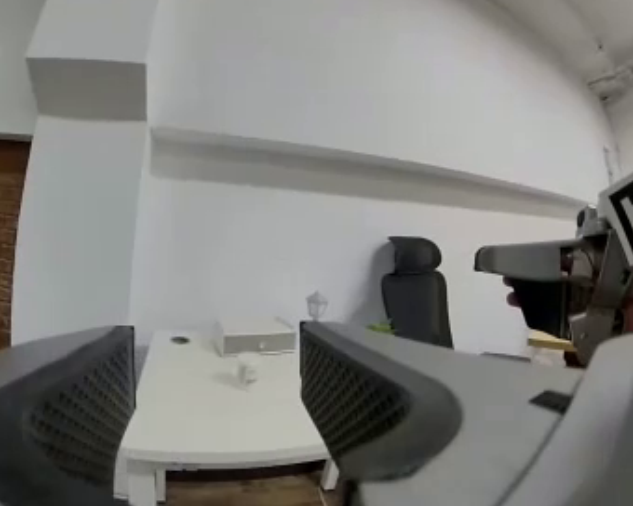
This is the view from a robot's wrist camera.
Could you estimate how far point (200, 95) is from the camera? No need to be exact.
82 centimetres
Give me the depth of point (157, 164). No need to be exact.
91 centimetres
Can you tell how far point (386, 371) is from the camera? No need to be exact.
7 centimetres
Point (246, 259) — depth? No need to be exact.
110 centimetres
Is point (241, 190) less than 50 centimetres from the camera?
no
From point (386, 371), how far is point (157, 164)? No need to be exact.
110 centimetres
